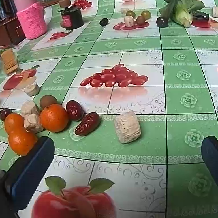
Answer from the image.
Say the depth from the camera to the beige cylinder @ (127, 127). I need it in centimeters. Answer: Approx. 15.6 cm
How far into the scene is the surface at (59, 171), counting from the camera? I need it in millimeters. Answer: Approx. 162 mm
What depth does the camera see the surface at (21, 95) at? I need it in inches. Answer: Approx. 10.6 in
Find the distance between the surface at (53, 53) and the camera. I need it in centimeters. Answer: Approx. 35.4 cm
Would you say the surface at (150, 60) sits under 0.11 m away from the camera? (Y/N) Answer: N
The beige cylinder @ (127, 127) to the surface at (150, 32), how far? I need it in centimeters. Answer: Approx. 26.0 cm
